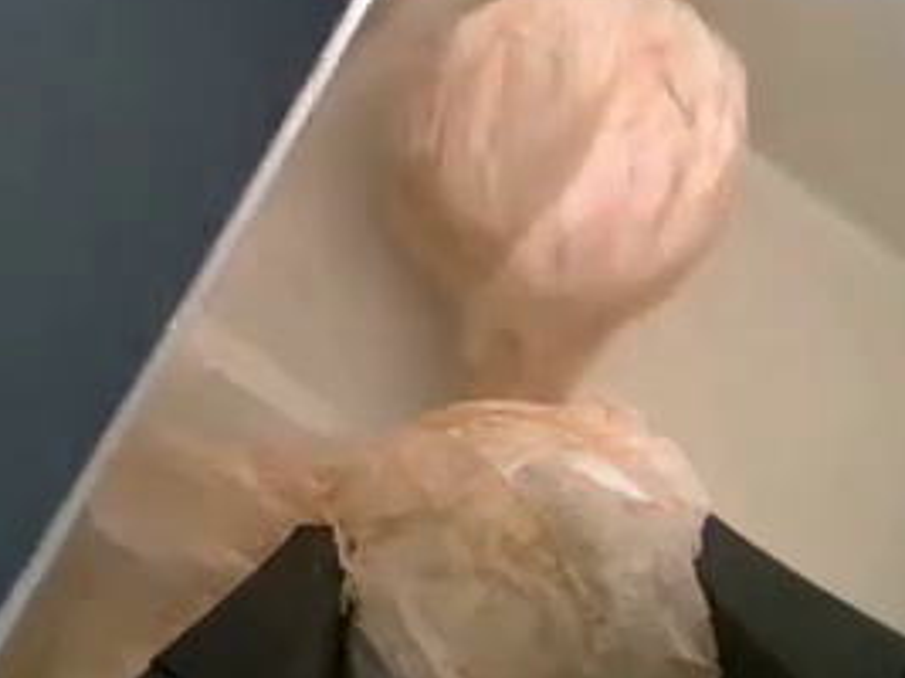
1. how wide would u say the pale beige garlic bulb at pixel x=574, y=93 is
about 4.4 centimeters
